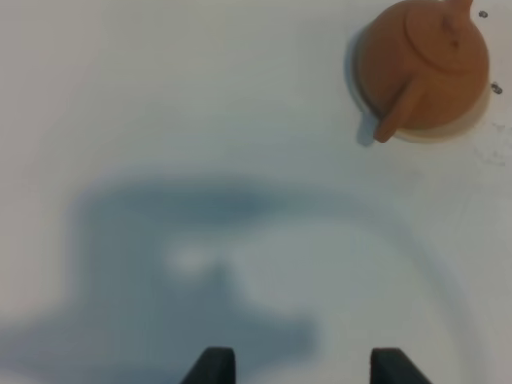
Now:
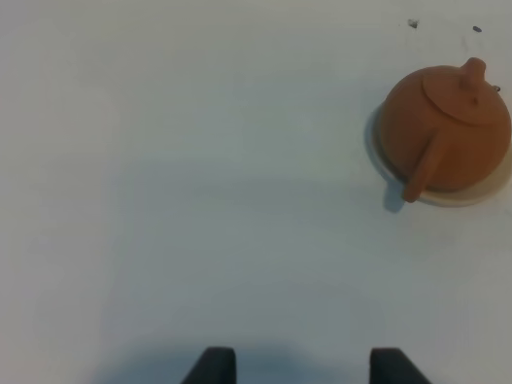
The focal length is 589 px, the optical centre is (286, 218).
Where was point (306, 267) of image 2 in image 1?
[277, 202]
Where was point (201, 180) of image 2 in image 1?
[177, 107]
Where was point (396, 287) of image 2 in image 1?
[362, 223]
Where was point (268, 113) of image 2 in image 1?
[248, 34]
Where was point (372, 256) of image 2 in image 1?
[341, 192]
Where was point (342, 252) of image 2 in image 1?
[313, 187]
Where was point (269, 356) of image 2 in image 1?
[238, 286]
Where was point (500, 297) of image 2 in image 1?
[458, 236]
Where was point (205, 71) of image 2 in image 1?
out of view
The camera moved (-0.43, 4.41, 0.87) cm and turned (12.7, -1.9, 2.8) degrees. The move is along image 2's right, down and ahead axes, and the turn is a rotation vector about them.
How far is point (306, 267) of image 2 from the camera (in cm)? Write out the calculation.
Same point in image 1: (277, 202)
Lens distortion: small
Corrected for the turn = (277, 202) rotated by (-12.7, 1.9, -2.8) degrees = (299, 334)
Disparity in y = 334 - 267 = 67 px
Pixels from centre = 334 - 218 = 116 px
Depth = (focal length · move down - pixels from centre · move ahead) / disparity = (589 · 4.41 - 116 · 0.87) / 67 = (2597.49 - 100.92) / 67 = 2496.57 / 67 = 37.3 cm
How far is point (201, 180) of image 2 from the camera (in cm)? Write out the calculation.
Same point in image 1: (177, 107)
Lens distortion: small
Corrected for the turn = (177, 107) rotated by (-12.7, 1.9, -2.8) degrees = (197, 244)
Disparity in y = 244 - 180 = 64 px
Pixels from centre = 244 - 218 = 26 px
Depth = (focal length · move down - pixels from centre · move ahead) / disparity = (589 · 4.41 - 26 · 0.87) / 64 = (2597.49 - 22.62) / 64 = 2574.87 / 64 = 40.2 cm
